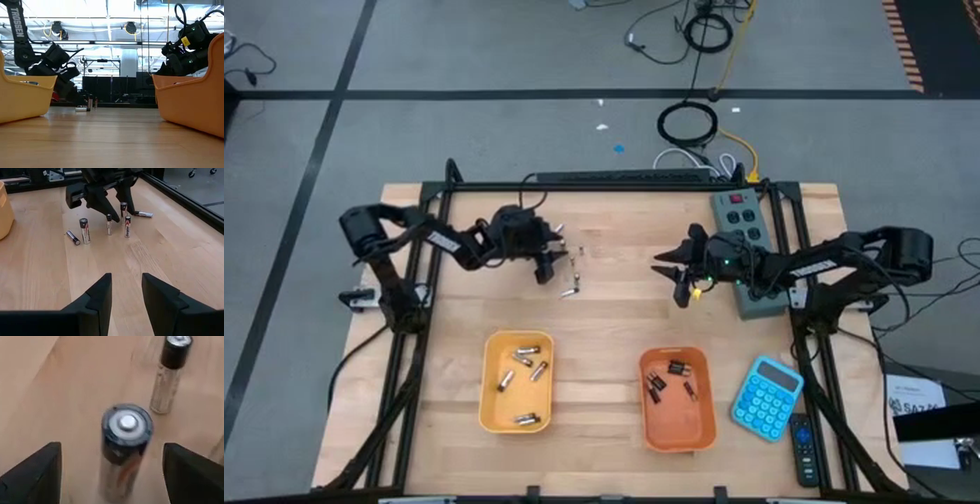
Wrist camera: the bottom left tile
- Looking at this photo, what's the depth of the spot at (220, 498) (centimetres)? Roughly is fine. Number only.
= 7
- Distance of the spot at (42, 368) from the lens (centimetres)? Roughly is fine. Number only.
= 16
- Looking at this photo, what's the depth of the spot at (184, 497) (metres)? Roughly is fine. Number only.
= 0.09
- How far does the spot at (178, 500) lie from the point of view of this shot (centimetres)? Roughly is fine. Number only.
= 10
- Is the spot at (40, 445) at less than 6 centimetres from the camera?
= No.
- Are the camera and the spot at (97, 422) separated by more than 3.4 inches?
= Yes.
